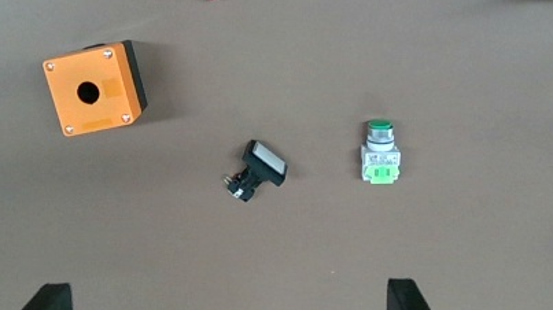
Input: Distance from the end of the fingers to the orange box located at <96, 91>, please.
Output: It's 0.392 m.
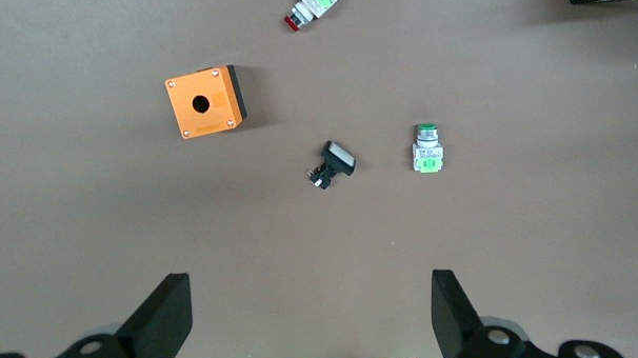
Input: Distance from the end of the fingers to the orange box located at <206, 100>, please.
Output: It's 0.401 m.
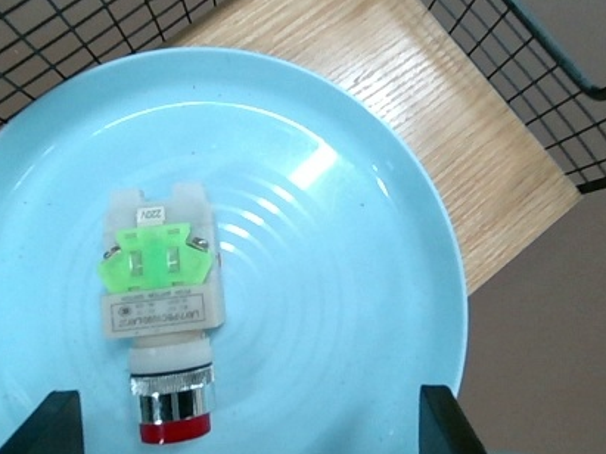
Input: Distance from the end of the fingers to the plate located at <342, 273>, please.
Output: It's 0.066 m.
